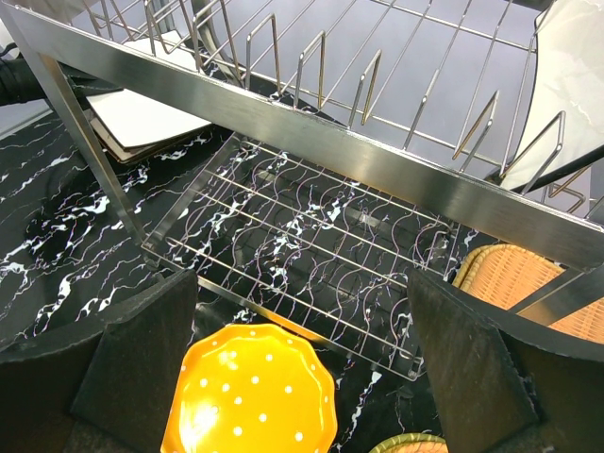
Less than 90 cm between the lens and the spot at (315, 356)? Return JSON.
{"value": true}

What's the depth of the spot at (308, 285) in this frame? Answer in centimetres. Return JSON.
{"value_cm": 53.2}

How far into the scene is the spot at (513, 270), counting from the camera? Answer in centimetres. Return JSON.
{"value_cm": 53.6}

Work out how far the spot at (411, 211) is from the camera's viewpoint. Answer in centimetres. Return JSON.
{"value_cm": 61.1}

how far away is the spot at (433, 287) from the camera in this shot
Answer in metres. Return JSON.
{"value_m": 0.121}

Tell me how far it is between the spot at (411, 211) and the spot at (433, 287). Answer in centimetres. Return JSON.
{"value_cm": 51.0}

